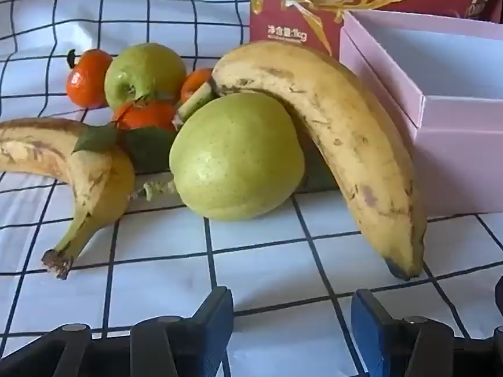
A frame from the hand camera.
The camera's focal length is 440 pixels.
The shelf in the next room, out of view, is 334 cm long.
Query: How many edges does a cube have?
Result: A cube has 12 edges.
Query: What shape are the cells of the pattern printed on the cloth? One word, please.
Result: Square
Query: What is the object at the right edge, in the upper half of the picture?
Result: A pink open box
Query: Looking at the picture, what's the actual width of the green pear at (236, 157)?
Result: 6.0 centimetres
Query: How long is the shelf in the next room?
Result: The shelf in the next room is 334 cm long.
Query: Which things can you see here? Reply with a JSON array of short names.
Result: ["bananas", "green fruits", "small orange fruits", "green leaves", "pink box", "red package", "checked cloth", "black gripper fingers"]
